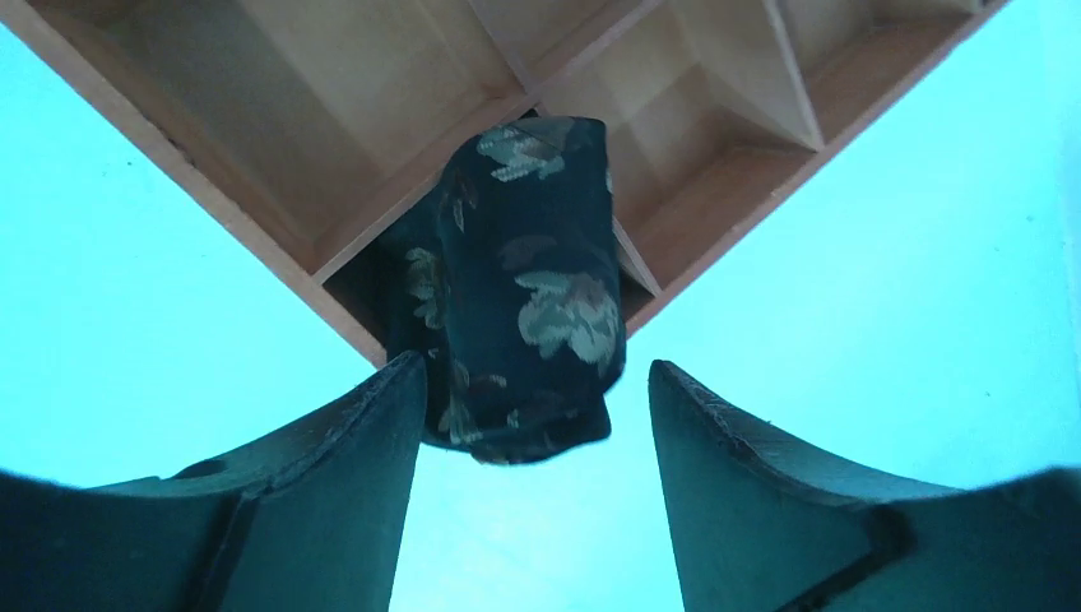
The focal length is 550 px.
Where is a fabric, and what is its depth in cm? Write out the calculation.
Position in the image: (501, 302)
Edges: (485, 133), (517, 463)
Apparent size = sqrt((517 - 485)^2 + (463 - 133)^2) = 332 px
True size: about 8.4 cm
Distance = focal length * true size / apparent size = 550 * 8.4 / 332 = 13.9 cm
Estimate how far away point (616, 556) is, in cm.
30.7
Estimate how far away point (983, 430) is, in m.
0.408
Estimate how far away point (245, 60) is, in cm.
17.2
